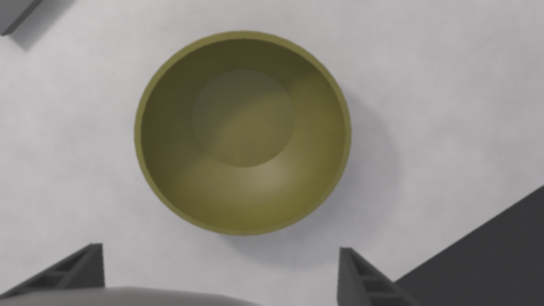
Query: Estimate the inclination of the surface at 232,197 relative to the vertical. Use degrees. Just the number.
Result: 39
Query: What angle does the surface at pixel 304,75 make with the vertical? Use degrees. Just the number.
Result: 39
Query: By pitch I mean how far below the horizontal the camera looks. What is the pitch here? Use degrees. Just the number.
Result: 68
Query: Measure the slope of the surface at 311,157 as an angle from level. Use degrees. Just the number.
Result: 49
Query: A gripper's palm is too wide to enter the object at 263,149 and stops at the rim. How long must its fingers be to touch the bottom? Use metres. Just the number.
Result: 0.041
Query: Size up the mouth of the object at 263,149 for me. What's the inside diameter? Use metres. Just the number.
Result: 0.118
